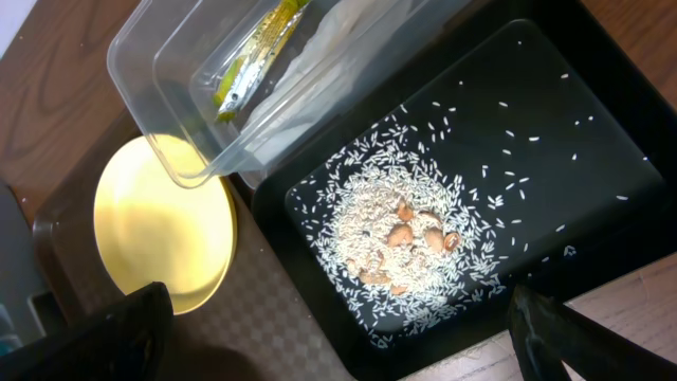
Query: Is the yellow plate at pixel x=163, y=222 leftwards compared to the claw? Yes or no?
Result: Yes
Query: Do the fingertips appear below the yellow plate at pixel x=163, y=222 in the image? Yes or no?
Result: Yes
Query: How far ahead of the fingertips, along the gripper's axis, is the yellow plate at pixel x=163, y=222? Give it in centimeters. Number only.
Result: 24.8
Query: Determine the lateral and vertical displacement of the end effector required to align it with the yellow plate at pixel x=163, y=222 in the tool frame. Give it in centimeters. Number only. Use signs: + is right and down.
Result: -18.8, 11.5
